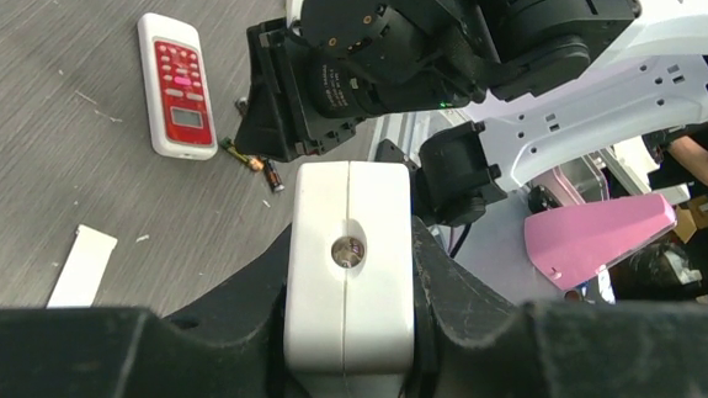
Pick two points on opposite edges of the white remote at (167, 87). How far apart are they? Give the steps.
Physical size: about 5.2 cm
Endpoints: (145, 91), (205, 82)
Size in the image = sqrt((205 - 145)^2 + (91 - 82)^2) = 61 px
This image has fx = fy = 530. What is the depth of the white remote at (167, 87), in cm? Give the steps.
Depth = focal length * physical size / size in the image = 530 * 5.2 / 61 = 45.2 cm
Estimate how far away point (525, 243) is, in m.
0.824
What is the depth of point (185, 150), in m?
0.426
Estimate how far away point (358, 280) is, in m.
0.079
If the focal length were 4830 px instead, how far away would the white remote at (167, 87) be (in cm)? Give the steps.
Depth = focal length * physical size / size in the image = 4830 * 5.2 / 61 = 411.7 cm
